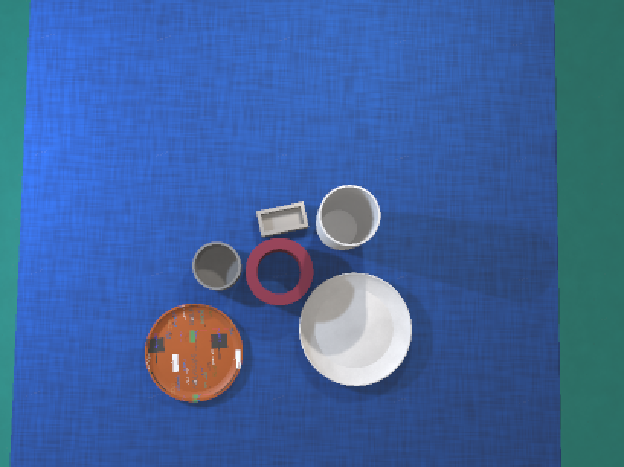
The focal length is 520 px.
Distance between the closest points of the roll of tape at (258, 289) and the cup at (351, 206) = 32 millimeters
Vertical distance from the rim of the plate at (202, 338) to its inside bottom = 9 millimeters
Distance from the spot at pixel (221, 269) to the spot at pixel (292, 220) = 151 millimeters
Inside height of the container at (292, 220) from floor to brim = 13 millimeters
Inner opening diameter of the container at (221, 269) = 74 millimeters
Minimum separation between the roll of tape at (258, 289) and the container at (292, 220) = 11 millimeters
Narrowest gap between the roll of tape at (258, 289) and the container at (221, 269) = 9 millimeters
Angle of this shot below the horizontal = 80 degrees
